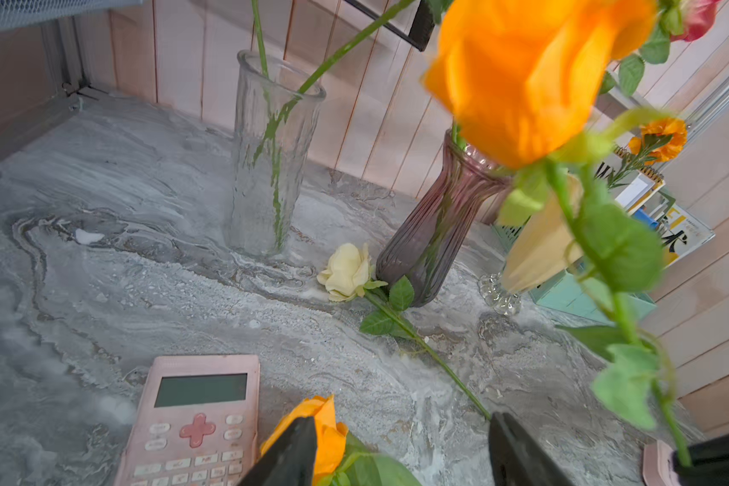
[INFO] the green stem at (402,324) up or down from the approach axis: down
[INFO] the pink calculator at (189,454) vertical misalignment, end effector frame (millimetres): down: 113
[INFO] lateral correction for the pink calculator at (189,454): left
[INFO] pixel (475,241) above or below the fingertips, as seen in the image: above
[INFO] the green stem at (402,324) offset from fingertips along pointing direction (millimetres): 236
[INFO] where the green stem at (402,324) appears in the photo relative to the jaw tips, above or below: above
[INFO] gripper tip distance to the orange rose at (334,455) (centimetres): 14.0
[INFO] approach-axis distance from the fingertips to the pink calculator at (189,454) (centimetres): 5.9
